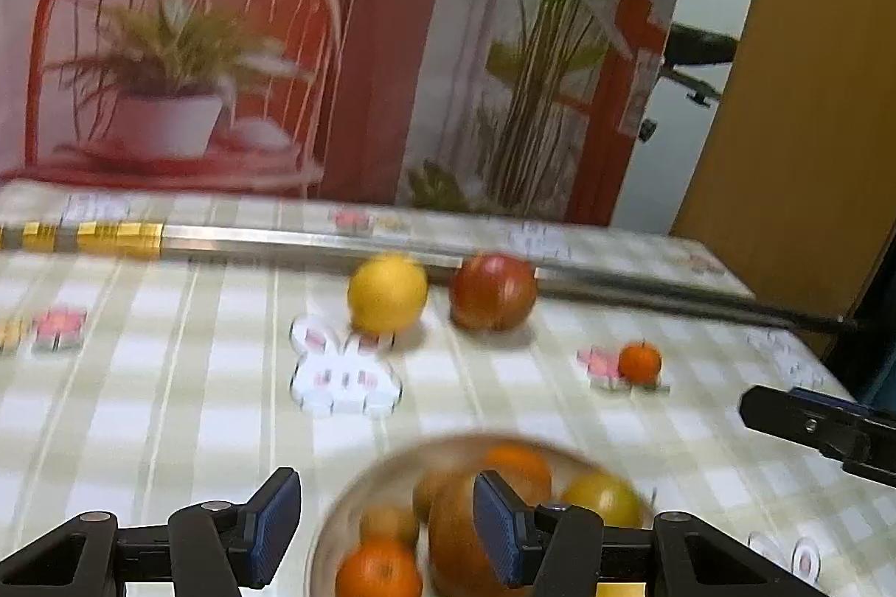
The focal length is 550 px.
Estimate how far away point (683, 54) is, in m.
0.846
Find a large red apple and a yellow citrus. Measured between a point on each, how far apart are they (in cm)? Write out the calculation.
Large red apple: pixel (495, 289), depth ≈ 39.6 cm
Yellow citrus: pixel (388, 289), depth ≈ 37.0 cm
Offset in the image plane ≈ 7.8 cm
Depth offset = 39.6 − 37.0 = 2.6 cm
Straight-line distance = √(offset in the image plane² + depth offset²) = √(7.8² + 2.6²) = 8.2 cm
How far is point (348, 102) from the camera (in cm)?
69.0
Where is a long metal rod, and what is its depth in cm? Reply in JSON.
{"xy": [146, 239], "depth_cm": 41.8}
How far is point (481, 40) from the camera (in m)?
0.661
